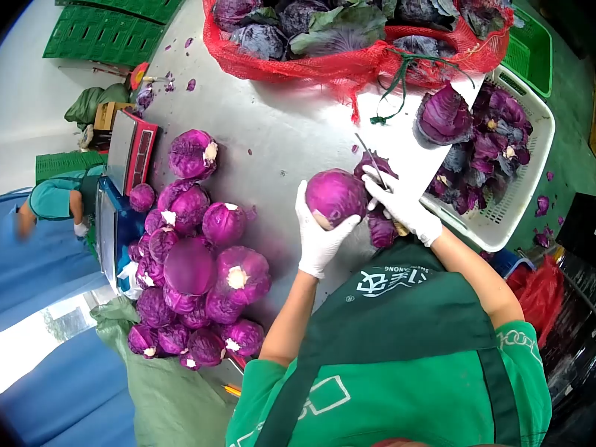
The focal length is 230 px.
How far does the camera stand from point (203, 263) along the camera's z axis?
41.5 cm

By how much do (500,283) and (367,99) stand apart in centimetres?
41.6

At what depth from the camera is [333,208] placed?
36.0cm

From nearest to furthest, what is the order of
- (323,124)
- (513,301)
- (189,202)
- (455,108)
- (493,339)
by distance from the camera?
(493,339) → (513,301) → (455,108) → (323,124) → (189,202)

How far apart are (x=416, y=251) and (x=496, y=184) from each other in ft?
1.83

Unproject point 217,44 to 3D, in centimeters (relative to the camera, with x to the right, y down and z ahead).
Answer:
(-15.0, -32.7, 30.4)

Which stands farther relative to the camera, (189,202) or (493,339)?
(189,202)

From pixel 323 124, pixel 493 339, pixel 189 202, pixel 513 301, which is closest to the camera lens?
pixel 493 339

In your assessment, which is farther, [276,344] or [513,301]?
[276,344]

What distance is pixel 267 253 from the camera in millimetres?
571

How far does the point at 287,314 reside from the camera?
36.4 centimetres

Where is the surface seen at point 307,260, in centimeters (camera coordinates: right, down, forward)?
(1.6, 6.2, 37.9)

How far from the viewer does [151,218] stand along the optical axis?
60.1cm

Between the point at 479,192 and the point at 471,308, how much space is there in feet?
2.45

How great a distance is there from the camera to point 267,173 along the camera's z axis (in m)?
0.52

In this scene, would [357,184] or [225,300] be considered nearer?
[357,184]

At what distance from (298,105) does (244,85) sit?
158 mm

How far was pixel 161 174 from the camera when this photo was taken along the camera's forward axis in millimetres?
666

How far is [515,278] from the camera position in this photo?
25.39 inches

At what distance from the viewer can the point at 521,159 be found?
1.607 feet

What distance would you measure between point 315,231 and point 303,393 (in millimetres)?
253

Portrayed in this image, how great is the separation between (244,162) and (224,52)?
10.74 inches

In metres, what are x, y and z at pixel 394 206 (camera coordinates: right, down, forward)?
(0.156, -0.028, 0.347)
